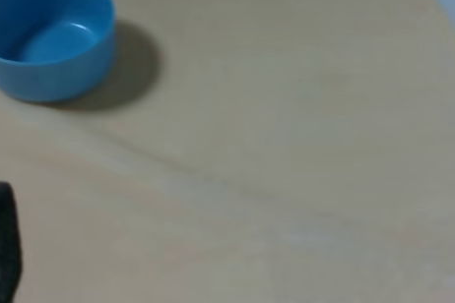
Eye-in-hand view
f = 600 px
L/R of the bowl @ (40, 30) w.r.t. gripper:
Left
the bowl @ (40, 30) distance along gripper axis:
0.408 m
